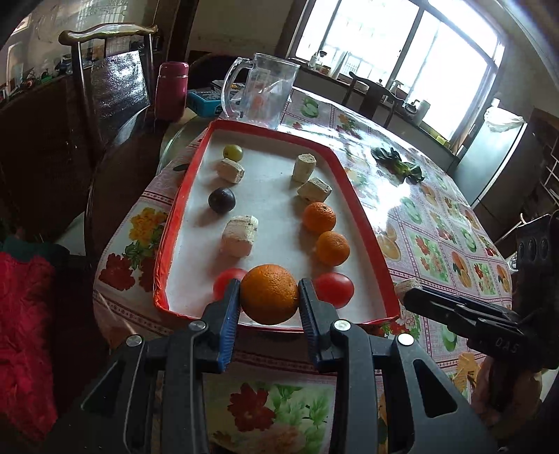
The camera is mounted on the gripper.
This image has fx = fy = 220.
Question: In the sentence 'the maroon flask is ___ than the orange at pixel column 269, row 294', which word makes the sentence true, bigger or smaller?
Answer: bigger

Question: If they were matching objects, which would take up fewer pixels in this wrist-camera shot, the maroon flask or the orange at pixel column 269, row 294?
Answer: the maroon flask

Question: Suppose a life-size photo of the orange at pixel column 269, row 294 is scaled to the real-world size of the maroon flask. Does it get reduced?
Answer: no

Question: If the maroon flask got shoved away from the orange at pixel column 269, row 294, would it move to the right from the camera's view?
Answer: no

Question: If crop_x is updated from the orange at pixel column 269, row 294's center x to the maroon flask's center x, does the crop move toward the left or right?
Answer: left

